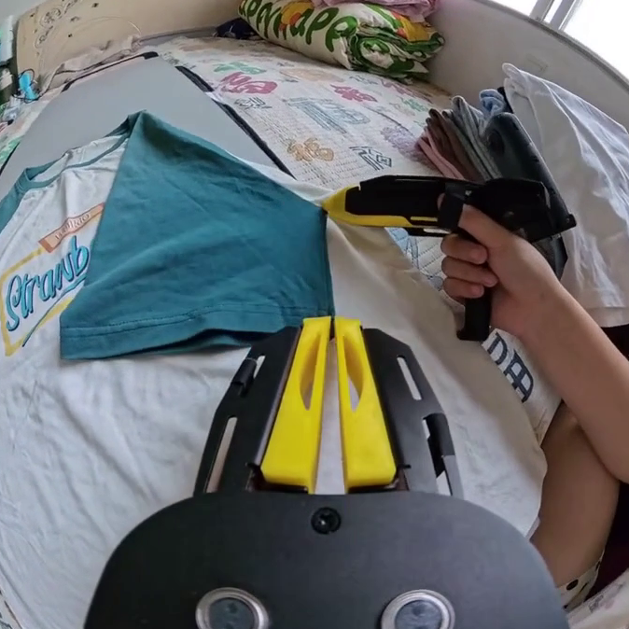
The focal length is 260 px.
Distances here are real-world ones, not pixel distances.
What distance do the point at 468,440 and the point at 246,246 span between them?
360 millimetres

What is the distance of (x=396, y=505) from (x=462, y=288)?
23.6 centimetres

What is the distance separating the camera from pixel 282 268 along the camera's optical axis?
31.3cm

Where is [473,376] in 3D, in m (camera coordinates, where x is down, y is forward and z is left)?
(0.085, 0.311, -0.215)

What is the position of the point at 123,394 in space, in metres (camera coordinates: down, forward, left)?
(0.080, 0.221, 0.195)

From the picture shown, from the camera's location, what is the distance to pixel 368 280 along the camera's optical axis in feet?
1.080

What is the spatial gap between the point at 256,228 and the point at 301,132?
1.274ft

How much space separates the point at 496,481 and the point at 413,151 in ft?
2.516

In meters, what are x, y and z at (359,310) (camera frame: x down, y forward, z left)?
(-0.005, 0.306, -0.053)

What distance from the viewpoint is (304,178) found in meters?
0.448

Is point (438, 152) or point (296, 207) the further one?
point (438, 152)

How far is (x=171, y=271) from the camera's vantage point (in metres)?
0.285

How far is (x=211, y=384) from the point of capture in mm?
243

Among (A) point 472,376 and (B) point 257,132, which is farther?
(B) point 257,132

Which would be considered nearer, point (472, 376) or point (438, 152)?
point (472, 376)

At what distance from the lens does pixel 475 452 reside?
9.98 inches

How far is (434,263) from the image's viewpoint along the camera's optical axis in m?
0.417

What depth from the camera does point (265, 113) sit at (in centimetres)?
56.8

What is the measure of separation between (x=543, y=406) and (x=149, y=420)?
0.572 m

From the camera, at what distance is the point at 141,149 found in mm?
386

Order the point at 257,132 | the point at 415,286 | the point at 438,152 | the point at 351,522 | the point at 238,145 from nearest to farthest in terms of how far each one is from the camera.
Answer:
the point at 351,522 → the point at 415,286 → the point at 238,145 → the point at 257,132 → the point at 438,152

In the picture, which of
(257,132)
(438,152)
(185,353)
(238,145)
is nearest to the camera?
(185,353)

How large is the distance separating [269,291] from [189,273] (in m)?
0.098
